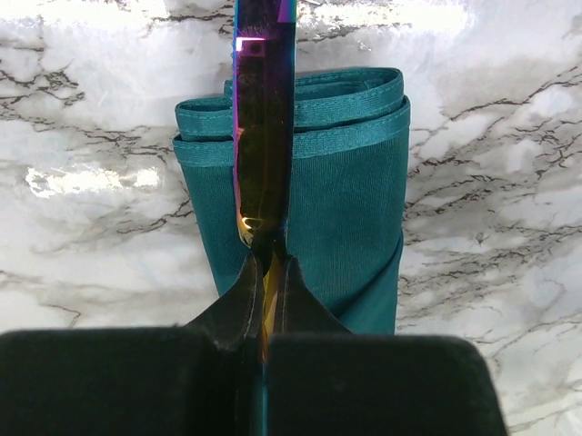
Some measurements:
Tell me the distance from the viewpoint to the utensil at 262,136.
11 centimeters
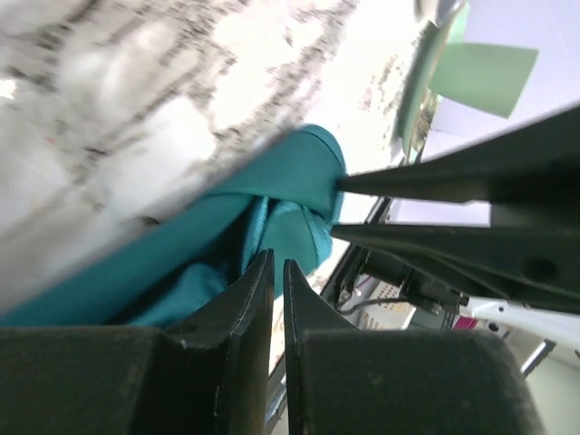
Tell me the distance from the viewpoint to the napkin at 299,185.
15 centimeters
